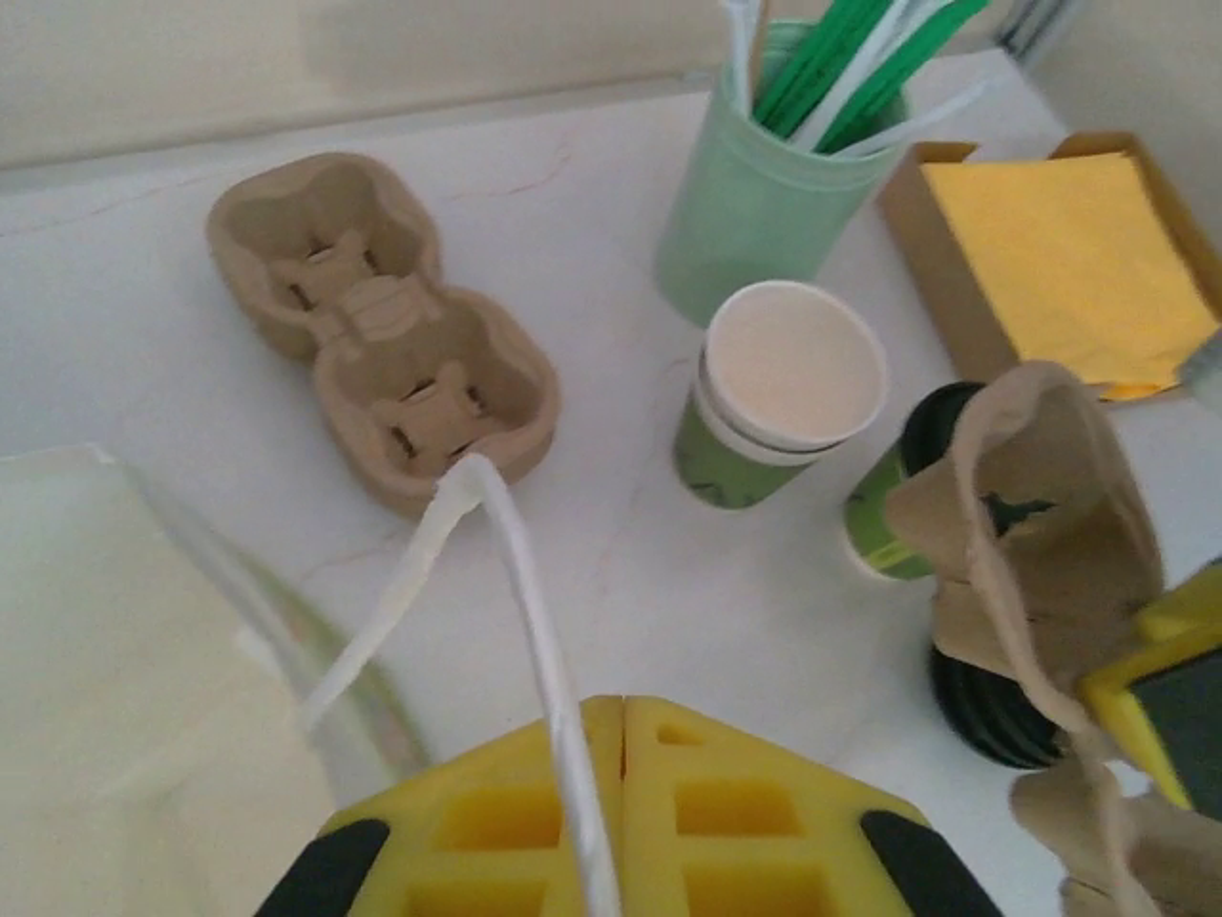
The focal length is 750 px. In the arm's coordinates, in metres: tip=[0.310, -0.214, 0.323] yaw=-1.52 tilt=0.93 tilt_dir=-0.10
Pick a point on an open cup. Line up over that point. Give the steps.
Open cup: at (787, 383)
Where the gripper would land: (505, 813)
Gap right in the picture ≈ 0.116 m
Gap up in the picture ≈ 0.180 m
Picture right, in the arm's axes = (cos(yaw), sin(yaw)) = (cos(-1.52), sin(-1.52)) = (0.051, -0.999)
Picture up, in the arm's axes = (-sin(yaw), cos(yaw)) = (0.999, 0.051)
Move = gap right · picture right + gap up · picture up = 0.116 · (0.051, -0.999) + 0.180 · (0.999, 0.051) = (0.186, -0.107) m
Goal = tip + move = (0.310, -0.214) + (0.186, -0.107) = (0.496, -0.321) m
Length of the move = √(0.186² + (-0.107)²) = 0.215 m
Lined up to begin with (within 0.02 m)? 0.215 ≥ 0.02, so no
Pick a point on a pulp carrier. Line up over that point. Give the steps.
Pulp carrier: at (1041, 497)
Where the gripper would land: (505, 813)
Gap right in the picture ≈ 0.177 m
Gap up in the picture ≈ 0.096 m
Picture right, in the arm's axes = (cos(yaw), sin(yaw)) = (cos(-1.52), sin(-1.52)) = (0.051, -0.999)
Picture up, in the arm's axes = (-sin(yaw), cos(yaw)) = (0.999, 0.051)
Move = gap right · picture right + gap up · picture up = 0.177 · (0.051, -0.999) + 0.096 · (0.999, 0.051) = (0.105, -0.172) m
Goal = tip + move = (0.310, -0.214) + (0.105, -0.172) = (0.415, -0.386) m
Length of the move = √(0.105² + (-0.172)²) = 0.202 m
Lined up to begin with (within 0.02 m)? 0.202 ≥ 0.02, so no
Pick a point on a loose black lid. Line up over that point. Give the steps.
Loose black lid: at (984, 698)
Where the gripper would land: (505, 813)
Gap right in the picture ≈ 0.237 m
Gap up in the picture ≈ 0.050 m
Picture right, in the arm's axes = (cos(yaw), sin(yaw)) = (cos(-1.52), sin(-1.52)) = (0.051, -0.999)
Picture up, in the arm's axes = (-sin(yaw), cos(yaw)) = (0.999, 0.051)
Move = gap right · picture right + gap up · picture up = 0.237 · (0.051, -0.999) + 0.050 · (0.999, 0.051) = (0.062, -0.234) m
Goal = tip + move = (0.310, -0.214) + (0.062, -0.234) = (0.372, -0.448) m
Length of the move = √(0.062² + (-0.234)²) = 0.242 m
Lined up to begin with (within 0.02 m)? 0.242 ≥ 0.02, so no
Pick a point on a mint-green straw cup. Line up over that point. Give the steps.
Mint-green straw cup: at (755, 201)
Where the gripper would land: (505, 813)
Gap right in the picture ≈ 0.111 m
Gap up in the picture ≈ 0.294 m
Picture right, in the arm's axes = (cos(yaw), sin(yaw)) = (cos(-1.52), sin(-1.52)) = (0.051, -0.999)
Picture up, in the arm's axes = (-sin(yaw), cos(yaw)) = (0.999, 0.051)
Move = gap right · picture right + gap up · picture up = 0.111 · (0.051, -0.999) + 0.294 · (0.999, 0.051) = (0.299, -0.096) m
Goal = tip + move = (0.310, -0.214) + (0.299, -0.096) = (0.609, -0.310) m
Length of the move = √(0.299² + (-0.096)²) = 0.314 m
Lined up to begin with (within 0.02 m)? 0.314 ≥ 0.02, so no
